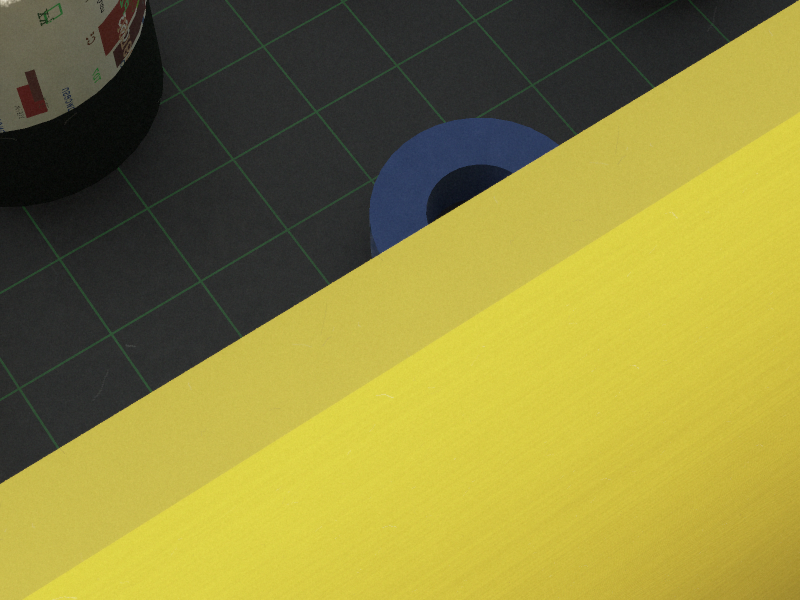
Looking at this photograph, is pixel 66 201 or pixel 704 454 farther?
pixel 66 201

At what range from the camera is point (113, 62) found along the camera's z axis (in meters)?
0.50

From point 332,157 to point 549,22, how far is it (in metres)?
0.09

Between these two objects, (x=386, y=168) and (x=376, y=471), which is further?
(x=386, y=168)

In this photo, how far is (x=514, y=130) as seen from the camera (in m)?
0.52

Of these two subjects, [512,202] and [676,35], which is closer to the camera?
[512,202]

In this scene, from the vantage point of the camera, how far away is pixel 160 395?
1.005 feet

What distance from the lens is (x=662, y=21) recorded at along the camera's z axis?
562 mm

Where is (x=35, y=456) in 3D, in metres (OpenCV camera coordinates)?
(-0.102, 0.044, 0.493)

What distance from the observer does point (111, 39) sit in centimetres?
49.3

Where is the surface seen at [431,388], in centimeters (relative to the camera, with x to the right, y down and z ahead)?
(0.6, 1.6, 32.8)

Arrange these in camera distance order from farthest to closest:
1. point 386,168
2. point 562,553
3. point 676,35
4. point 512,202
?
point 676,35 → point 386,168 → point 562,553 → point 512,202

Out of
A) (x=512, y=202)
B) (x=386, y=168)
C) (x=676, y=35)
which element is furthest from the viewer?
(x=676, y=35)

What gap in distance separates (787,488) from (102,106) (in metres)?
0.26

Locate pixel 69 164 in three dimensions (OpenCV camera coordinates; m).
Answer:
(-0.097, -0.040, 0.520)

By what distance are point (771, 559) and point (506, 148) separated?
0.821 feet

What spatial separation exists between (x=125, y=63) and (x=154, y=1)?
65 mm

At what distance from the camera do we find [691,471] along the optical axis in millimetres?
499

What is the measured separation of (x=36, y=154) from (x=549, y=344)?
0.709 ft

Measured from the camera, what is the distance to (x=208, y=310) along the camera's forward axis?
0.52 metres

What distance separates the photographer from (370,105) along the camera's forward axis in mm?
548

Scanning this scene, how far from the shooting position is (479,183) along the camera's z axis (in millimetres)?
524

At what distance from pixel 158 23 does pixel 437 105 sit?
94 mm
